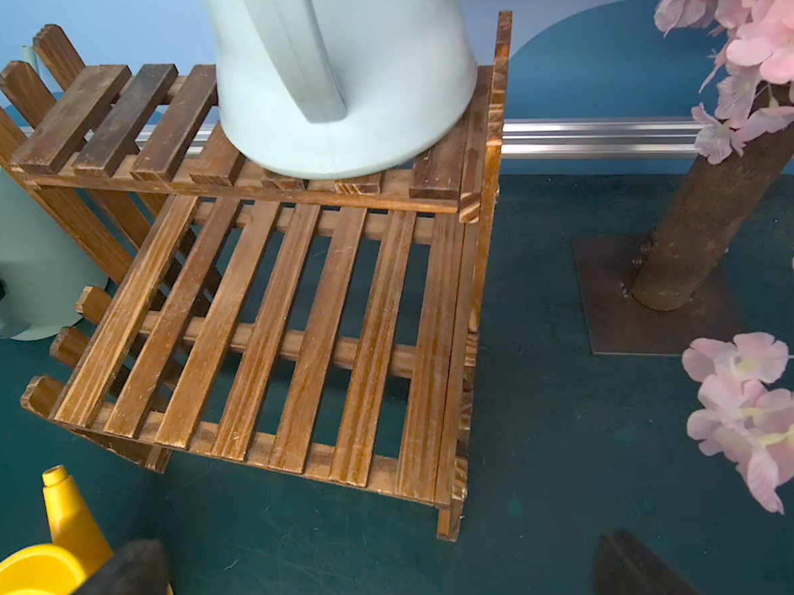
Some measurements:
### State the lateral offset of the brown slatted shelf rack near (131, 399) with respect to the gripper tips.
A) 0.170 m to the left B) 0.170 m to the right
A

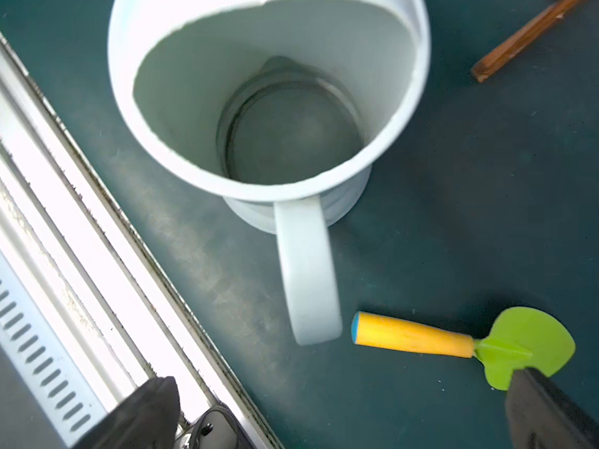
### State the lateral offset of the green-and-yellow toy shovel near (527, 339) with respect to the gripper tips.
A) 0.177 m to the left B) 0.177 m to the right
B

